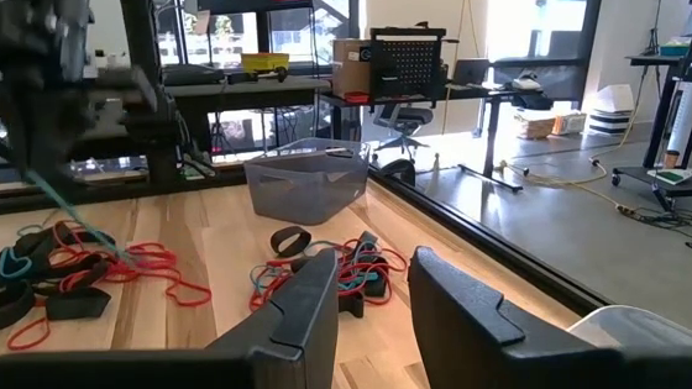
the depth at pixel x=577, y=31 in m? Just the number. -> 4.69
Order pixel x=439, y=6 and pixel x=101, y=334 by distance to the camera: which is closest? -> pixel x=101, y=334
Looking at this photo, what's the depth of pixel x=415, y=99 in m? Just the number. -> 2.53
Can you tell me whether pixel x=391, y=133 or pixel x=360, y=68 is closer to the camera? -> pixel x=360, y=68
